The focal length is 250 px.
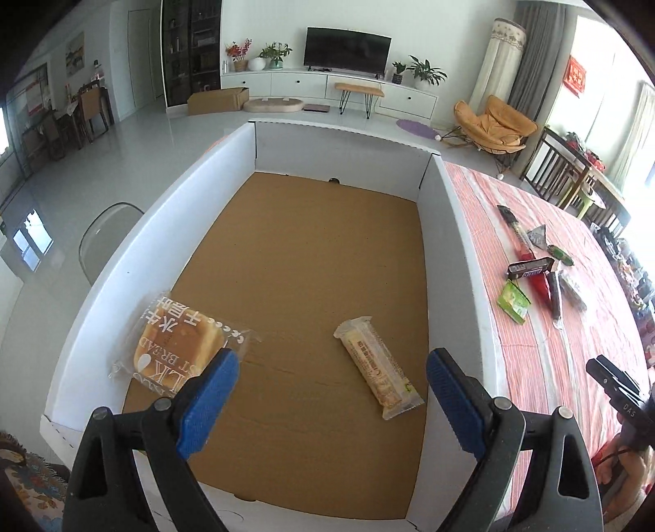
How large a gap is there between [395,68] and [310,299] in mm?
2972

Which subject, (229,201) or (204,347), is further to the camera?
(229,201)

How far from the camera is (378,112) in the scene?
2.291 metres

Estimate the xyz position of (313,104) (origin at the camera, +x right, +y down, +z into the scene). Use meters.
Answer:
(-0.190, -1.898, 2.227)

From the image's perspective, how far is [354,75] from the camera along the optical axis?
203.5 centimetres

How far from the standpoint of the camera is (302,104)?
6.916 feet

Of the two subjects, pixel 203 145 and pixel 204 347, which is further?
pixel 203 145

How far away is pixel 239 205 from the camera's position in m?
0.353

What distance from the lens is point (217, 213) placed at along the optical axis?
329mm

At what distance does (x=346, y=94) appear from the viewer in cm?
212.5

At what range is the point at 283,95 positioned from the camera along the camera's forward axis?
2187 mm

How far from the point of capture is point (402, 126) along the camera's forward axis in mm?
2116

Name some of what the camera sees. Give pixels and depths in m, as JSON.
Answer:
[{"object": "bread packet", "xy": [179, 348], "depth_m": 0.170}, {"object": "white box", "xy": [122, 262], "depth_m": 0.164}, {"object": "wrapped biscuit bar", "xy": [379, 370], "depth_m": 0.226}]

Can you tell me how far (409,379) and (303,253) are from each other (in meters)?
0.191

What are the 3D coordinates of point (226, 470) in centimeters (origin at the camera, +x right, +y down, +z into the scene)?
(-9.2, 16.5, 16.1)

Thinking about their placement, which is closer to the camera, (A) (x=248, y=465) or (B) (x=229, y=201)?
(A) (x=248, y=465)

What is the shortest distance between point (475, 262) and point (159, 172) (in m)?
1.999

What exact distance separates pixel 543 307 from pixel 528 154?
2.625 metres
